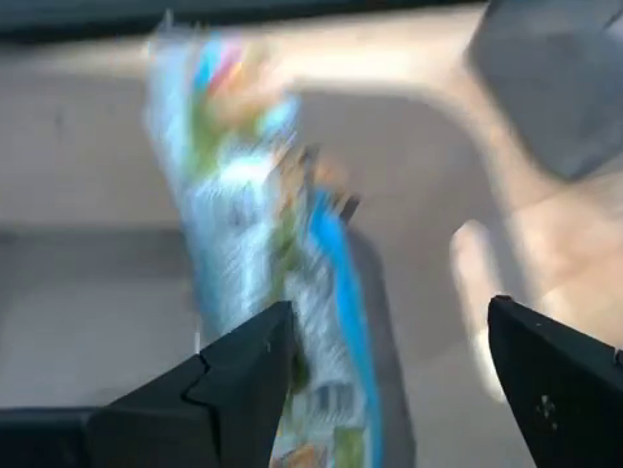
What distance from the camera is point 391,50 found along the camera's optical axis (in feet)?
0.878

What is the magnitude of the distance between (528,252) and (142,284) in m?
0.192

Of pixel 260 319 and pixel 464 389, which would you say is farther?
pixel 464 389

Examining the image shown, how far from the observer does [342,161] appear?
8.65 inches

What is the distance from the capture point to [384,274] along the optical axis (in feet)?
0.643

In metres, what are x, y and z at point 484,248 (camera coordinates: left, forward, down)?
(-0.092, 0.215, 0.008)

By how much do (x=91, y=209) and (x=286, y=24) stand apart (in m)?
0.157

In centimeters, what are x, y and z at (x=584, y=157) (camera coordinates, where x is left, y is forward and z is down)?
(-15.5, 22.4, -4.3)

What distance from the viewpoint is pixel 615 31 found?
33.2cm

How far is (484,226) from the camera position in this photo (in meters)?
0.221

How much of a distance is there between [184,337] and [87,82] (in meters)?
0.132

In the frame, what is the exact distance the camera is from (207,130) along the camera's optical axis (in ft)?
0.407

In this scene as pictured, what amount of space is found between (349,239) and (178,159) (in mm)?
98

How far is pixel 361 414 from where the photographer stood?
0.431ft

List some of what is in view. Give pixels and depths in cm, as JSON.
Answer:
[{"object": "blue-and-green bar", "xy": [270, 247], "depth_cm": 12.4}]

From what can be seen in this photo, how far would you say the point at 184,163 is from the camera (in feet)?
0.402

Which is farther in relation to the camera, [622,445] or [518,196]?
[518,196]

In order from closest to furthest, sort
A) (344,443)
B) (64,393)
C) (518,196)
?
1. (344,443)
2. (64,393)
3. (518,196)
